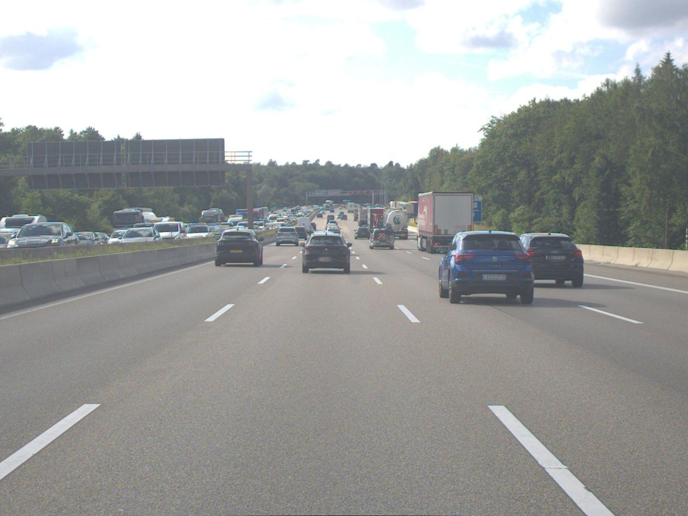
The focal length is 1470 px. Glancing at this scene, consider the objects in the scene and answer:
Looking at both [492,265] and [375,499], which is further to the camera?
[492,265]

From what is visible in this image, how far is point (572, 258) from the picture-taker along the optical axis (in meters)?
39.1

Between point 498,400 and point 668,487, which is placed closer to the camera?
point 668,487

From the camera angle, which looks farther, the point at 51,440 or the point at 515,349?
the point at 515,349

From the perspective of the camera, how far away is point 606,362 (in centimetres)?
1747

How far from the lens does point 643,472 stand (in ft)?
31.0

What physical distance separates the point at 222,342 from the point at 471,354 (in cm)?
379

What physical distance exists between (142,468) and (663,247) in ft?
171

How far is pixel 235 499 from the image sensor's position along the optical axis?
27.7ft

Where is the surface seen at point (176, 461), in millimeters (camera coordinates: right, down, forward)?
(-1122, 1353, 9871)

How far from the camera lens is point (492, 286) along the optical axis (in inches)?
1165

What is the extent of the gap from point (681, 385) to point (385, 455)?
5.36 metres

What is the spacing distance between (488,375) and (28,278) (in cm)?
1656

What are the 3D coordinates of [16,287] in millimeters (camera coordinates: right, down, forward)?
(-6452, 587, 29049)

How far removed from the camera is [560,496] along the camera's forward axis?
8.56 m

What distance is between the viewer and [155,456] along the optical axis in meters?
10.1

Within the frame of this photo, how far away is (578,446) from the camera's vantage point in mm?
10520

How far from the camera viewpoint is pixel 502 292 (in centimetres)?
2960

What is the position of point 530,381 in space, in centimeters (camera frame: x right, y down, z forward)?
(190, 125, 1504)

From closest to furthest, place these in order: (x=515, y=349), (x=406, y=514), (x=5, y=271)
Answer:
(x=406, y=514) < (x=515, y=349) < (x=5, y=271)

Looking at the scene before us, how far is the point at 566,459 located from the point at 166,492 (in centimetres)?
294

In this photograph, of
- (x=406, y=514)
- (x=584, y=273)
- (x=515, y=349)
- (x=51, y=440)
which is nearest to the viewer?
(x=406, y=514)

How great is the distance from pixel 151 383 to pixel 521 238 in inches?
642
